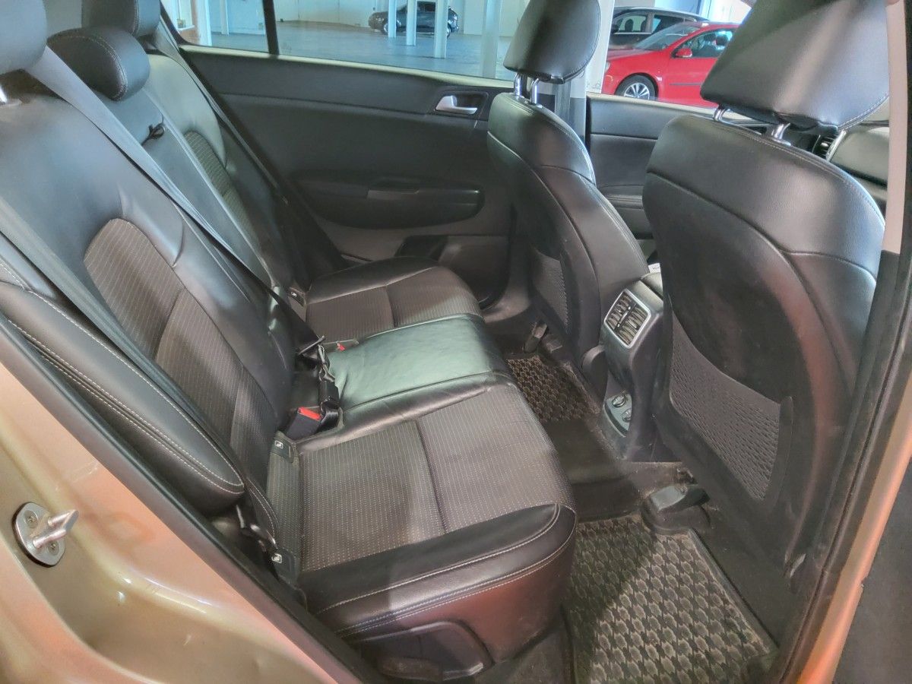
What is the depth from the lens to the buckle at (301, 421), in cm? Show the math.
Opposite edges: (288, 423), (321, 423)
True span parallel to the image plane ≈ 5.8 cm
Span in the image = 321 - 288 = 33 px
Focal length ≈ 690 px
Depth = focal length × true span / span in the image = 690 × 5.8 / 33 = 121.3 cm
